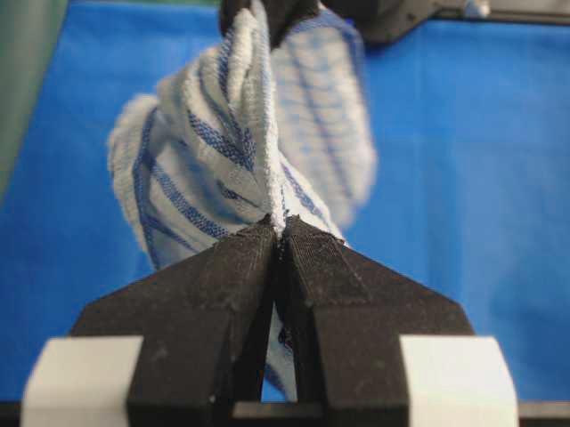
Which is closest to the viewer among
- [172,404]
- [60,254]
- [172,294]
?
[172,404]

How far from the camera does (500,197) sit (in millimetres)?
524

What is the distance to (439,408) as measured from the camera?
0.070m

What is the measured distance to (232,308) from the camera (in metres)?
0.094

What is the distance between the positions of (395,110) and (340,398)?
0.514m

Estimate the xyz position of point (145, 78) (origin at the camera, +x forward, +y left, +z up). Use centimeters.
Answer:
(58.7, 13.4, 13.6)

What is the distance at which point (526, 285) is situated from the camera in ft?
1.613

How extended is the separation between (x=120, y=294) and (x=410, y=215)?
17.66 inches

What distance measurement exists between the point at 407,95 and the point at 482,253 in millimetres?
174

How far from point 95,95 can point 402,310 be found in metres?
0.543

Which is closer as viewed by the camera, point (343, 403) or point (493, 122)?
point (343, 403)

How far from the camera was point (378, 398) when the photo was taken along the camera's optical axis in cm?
7.3

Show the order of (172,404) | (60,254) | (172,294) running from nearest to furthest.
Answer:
1. (172,404)
2. (172,294)
3. (60,254)

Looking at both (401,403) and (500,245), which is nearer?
(401,403)

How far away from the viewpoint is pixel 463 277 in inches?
19.37

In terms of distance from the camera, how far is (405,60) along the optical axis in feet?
1.928

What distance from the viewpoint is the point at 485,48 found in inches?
23.44

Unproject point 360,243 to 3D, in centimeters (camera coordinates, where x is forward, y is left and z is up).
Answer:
(50.5, -7.6, -3.0)

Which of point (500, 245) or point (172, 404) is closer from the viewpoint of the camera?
point (172, 404)

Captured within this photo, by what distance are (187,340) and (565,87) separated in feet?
1.954

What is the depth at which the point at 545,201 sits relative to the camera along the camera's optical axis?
20.54 inches

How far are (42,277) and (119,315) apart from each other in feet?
1.455

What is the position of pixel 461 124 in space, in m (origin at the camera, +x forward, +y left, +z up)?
(0.555, -0.183, 0.083)
